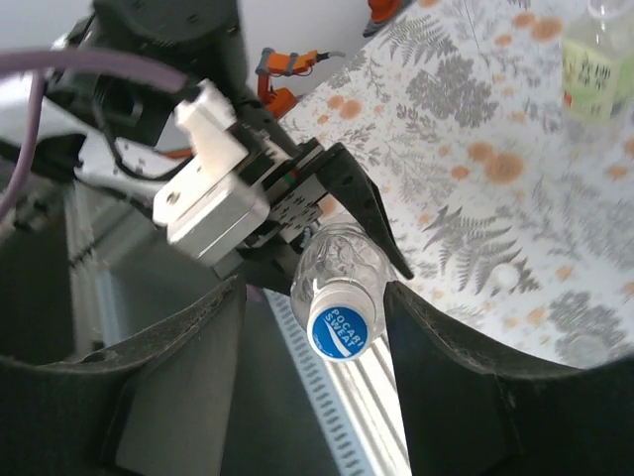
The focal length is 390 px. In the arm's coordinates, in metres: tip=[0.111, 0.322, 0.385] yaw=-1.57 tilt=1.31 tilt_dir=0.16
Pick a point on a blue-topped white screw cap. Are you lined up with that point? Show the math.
Blue-topped white screw cap: at (342, 330)
Spot straight below the gripper: (346, 300)
Offset right in the picture: about -0.004 m
Offset up in the picture: about -0.013 m
Picture right, in the arm's axes = (cos(yaw), sin(yaw)) = (cos(-1.57), sin(-1.57)) = (0.001, -1.000)
Picture up, in the arm's axes = (-sin(yaw), cos(yaw)) = (1.000, 0.001)
Move = offset right * picture right + offset up * picture up = -0.004 * (0.001, -1.000) + (-0.013) * (1.000, 0.001) = (-0.013, 0.004) m
Goal = tip + move = (0.111, 0.322) + (-0.013, 0.004) = (0.098, 0.326) m
Length of the move = sqrt((-0.013)^2 + 0.004^2) = 0.014 m
Lined up (within 0.02 m)? 0.014 < 0.02, so yes
